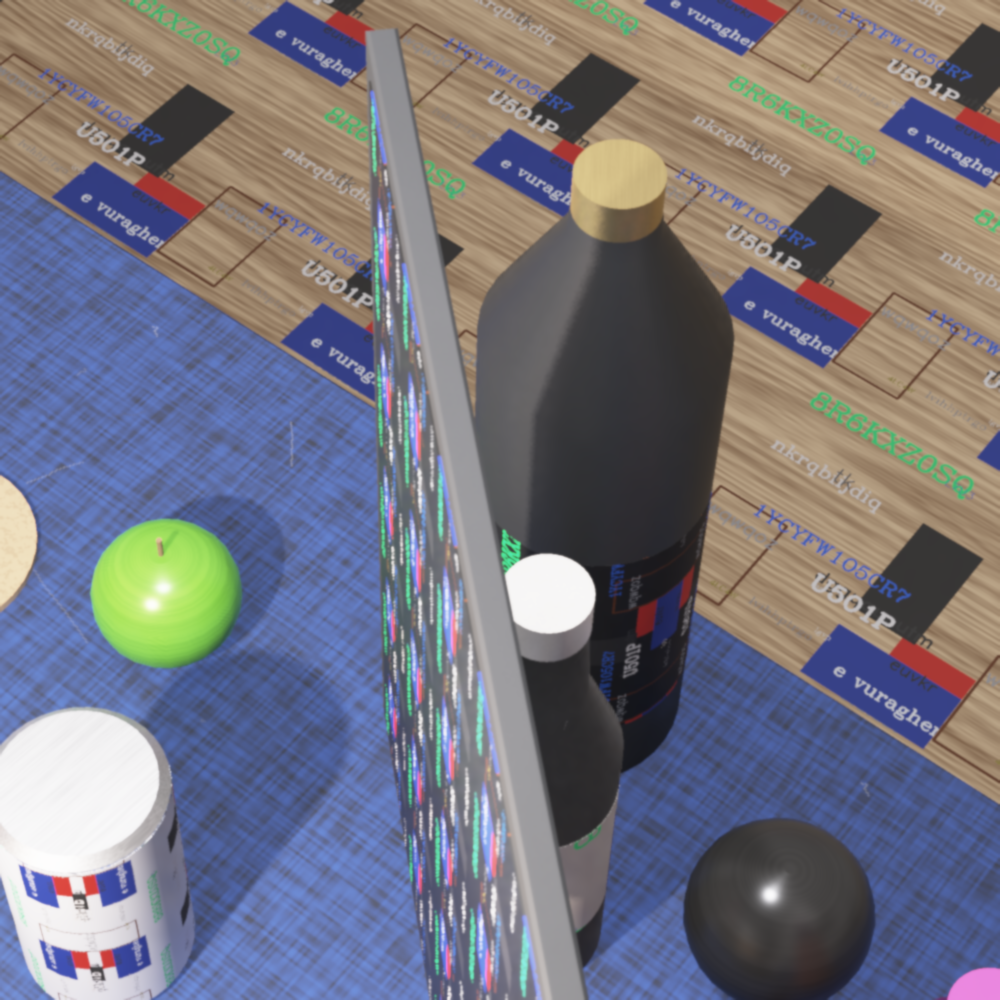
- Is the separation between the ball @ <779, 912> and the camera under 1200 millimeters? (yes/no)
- Yes
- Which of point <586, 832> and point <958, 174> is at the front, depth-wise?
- Point <586, 832>
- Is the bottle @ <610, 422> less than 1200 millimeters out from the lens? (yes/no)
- Yes
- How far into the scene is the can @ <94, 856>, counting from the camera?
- About 877 millimeters
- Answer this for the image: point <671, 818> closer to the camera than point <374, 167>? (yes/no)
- No
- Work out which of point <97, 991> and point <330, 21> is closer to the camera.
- Point <97, 991>
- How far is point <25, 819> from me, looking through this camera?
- About 884 millimeters
